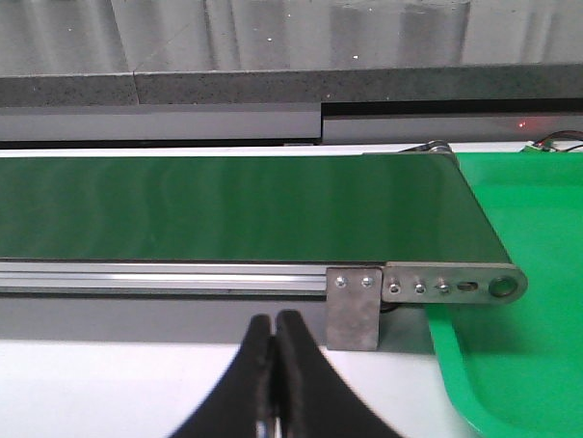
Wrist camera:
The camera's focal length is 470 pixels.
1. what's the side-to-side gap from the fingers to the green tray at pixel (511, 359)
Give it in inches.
From here, 5.7 inches to the right.
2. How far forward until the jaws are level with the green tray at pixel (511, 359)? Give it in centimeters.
Estimated 15.4 centimeters.
